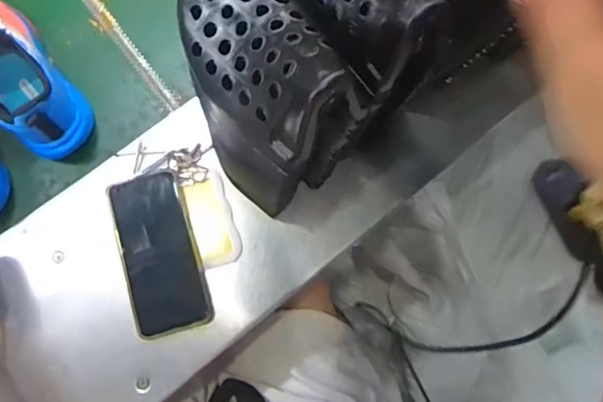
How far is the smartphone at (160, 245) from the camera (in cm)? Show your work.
Edge pixels: (138, 175), (178, 331)
Physical size across the view: about 16.4 cm
Size in pixels = sqrt((178 - 138)^2 + (331 - 175)^2) = 161 px
Focal length: about 480 px
Depth = focal length * physical size / size in pixels = 480 * 16.4 / 161 = 48.9 cm
